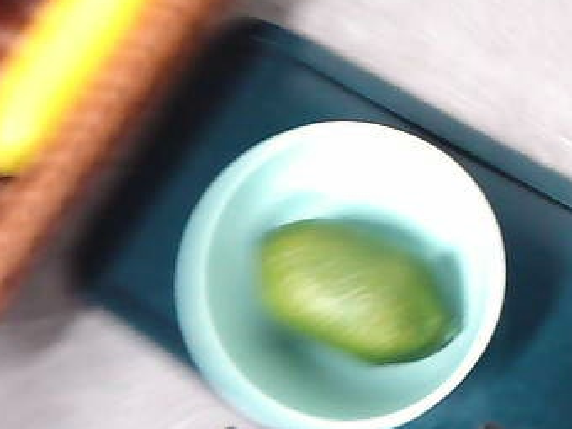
What's the distance between the teal bowl at (310, 392) and point (100, 182)? Round it. 16 centimeters.
Which has the larger distance to the camera, the teal bowl at (310, 392) or point (185, 418)? Point (185, 418).
Which is the closer of the two, point (100, 182) or point (357, 254)? Point (357, 254).
distance from camera to point (170, 95)? Round it. 38 centimeters.
Tell me the distance between the camera and point (259, 392). Round it. 28 centimeters.
